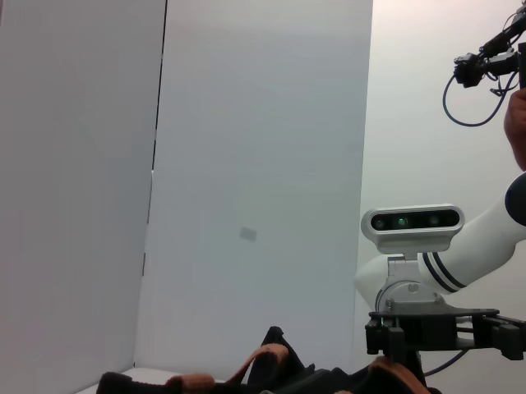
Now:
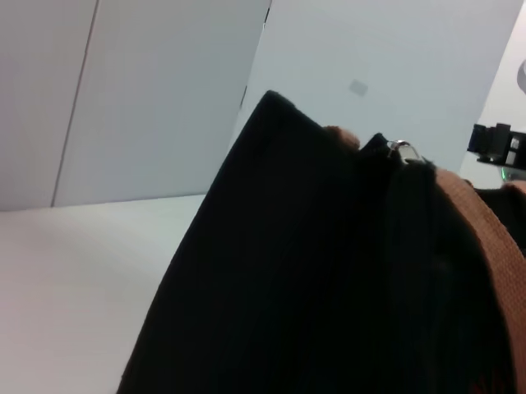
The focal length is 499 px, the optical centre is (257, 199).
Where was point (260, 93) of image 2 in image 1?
[159, 257]
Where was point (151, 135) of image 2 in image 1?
[52, 335]
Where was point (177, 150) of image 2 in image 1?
[83, 339]
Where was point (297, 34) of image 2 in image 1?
[182, 198]
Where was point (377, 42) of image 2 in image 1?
[254, 192]
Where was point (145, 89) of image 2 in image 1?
[38, 293]
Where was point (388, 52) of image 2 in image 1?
[266, 199]
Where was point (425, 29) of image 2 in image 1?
[291, 175]
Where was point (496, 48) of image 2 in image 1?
[354, 179]
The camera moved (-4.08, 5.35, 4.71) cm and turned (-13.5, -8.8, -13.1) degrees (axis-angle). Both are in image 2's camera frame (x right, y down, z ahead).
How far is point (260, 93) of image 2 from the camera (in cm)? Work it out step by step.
In image 1: (159, 257)
Lens distortion: small
With the camera's turn undone = (159, 257) rotated by (13.5, 8.8, 13.1) degrees = (239, 125)
Disparity in y = 125 − 93 = 32 px
Pixels from centre = 125 − 199 = -74 px
Depth = (focal length × move down − pixels from centre × move ahead) ÷ disparity = (499 × 5.35 − (-74) × 4.71) ÷ 32 = (2669.65 − (-348.54)) ÷ 32 = 3018.19 ÷ 32 = 94.3 cm
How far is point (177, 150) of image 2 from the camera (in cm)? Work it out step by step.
In image 1: (83, 339)
Lens distortion: small
With the camera's turn undone = (83, 339) rotated by (13.5, 8.8, 13.1) degrees = (156, 184)
Disparity in y = 184 − 150 = 34 px
Pixels from centre = 184 − 199 = -15 px
Depth = (focal length × move down − pixels from centre × move ahead) ÷ disparity = (499 × 5.35 − (-15) × 4.71) ÷ 34 = (2669.65 − (-70.65)) ÷ 34 = 2740.3 ÷ 34 = 80.6 cm
